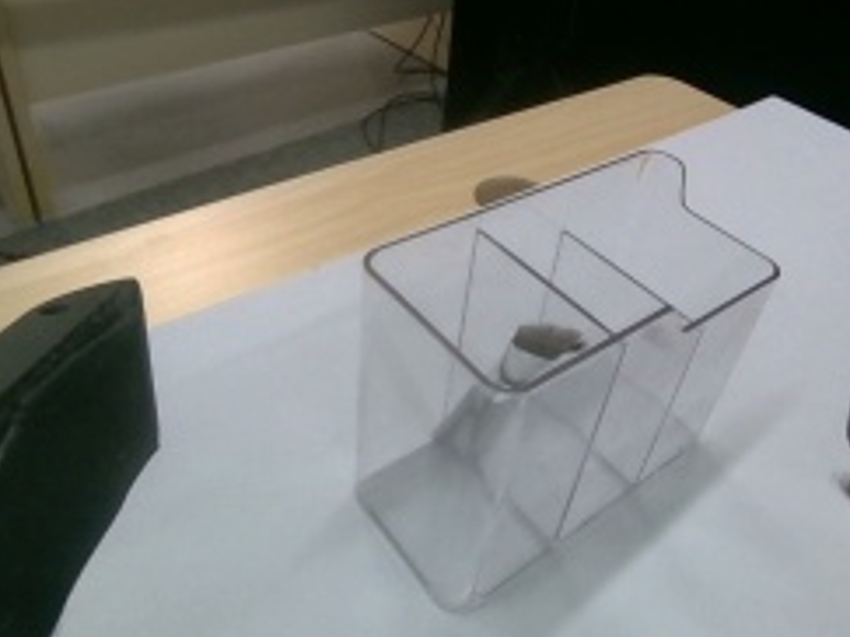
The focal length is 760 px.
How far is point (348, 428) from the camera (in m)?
0.284
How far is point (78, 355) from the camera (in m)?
0.071
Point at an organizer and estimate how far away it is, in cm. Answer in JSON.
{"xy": [561, 313], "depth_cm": 20.8}
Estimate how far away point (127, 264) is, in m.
0.381
